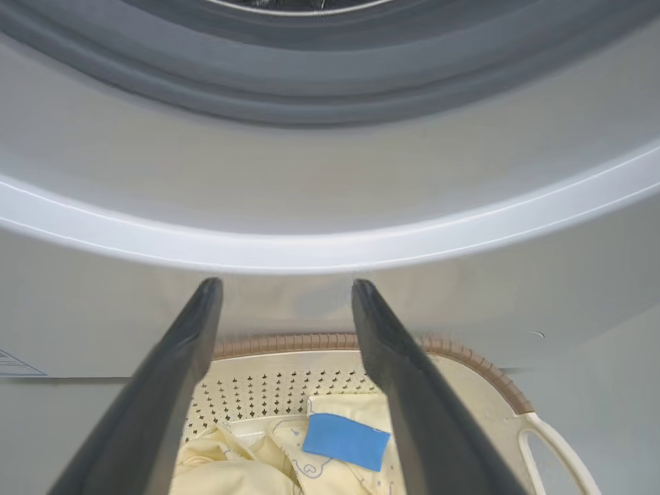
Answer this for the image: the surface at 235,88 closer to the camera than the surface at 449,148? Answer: Yes.
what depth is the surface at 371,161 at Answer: 0.151m.
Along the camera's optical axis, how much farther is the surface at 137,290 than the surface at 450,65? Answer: 0.067m.
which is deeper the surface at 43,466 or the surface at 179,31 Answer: The surface at 43,466.
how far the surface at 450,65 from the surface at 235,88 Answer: 0.075m.
